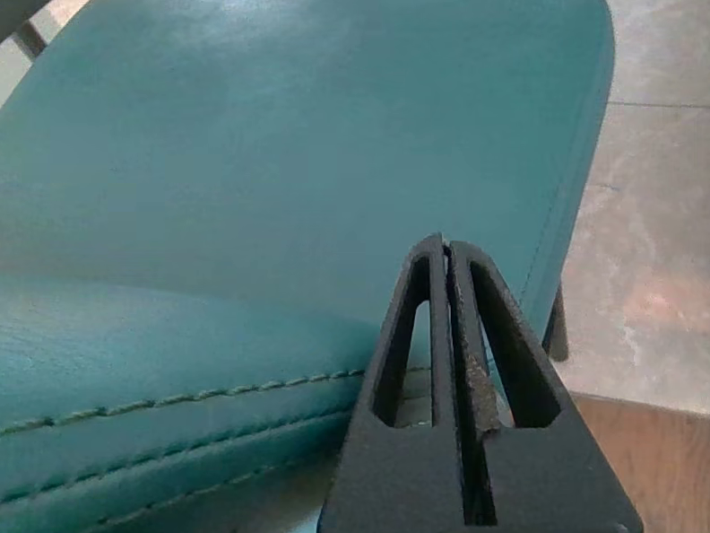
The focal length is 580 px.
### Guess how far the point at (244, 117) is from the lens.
32.6 centimeters

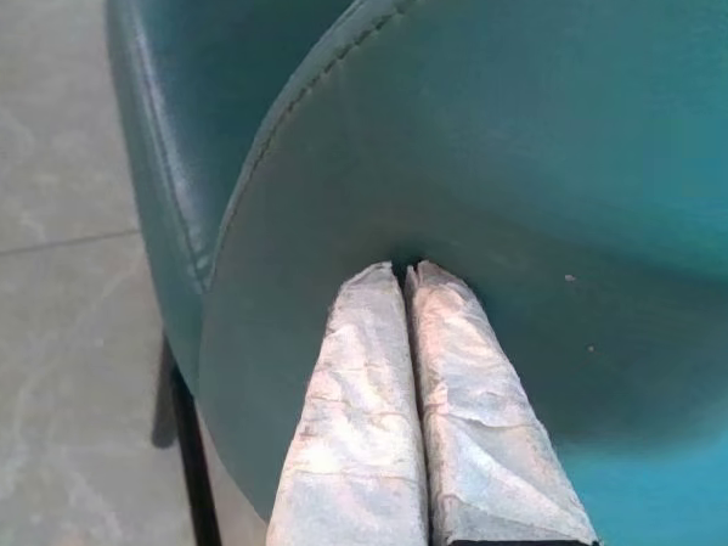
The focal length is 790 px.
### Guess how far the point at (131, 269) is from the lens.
105.4 centimeters

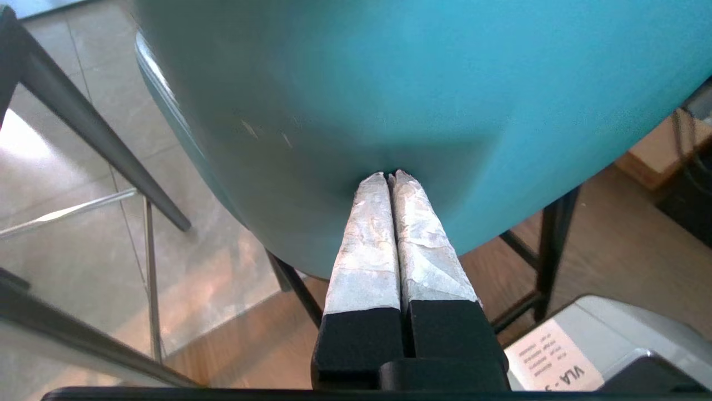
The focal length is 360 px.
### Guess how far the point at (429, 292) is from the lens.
8.4 centimeters

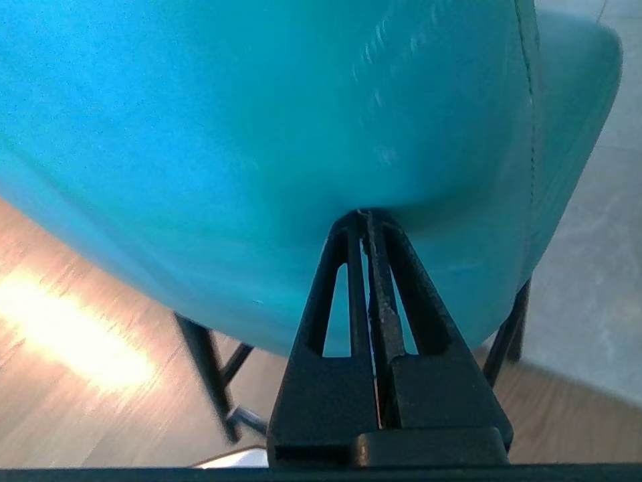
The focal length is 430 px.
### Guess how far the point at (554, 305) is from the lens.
82.5 centimeters

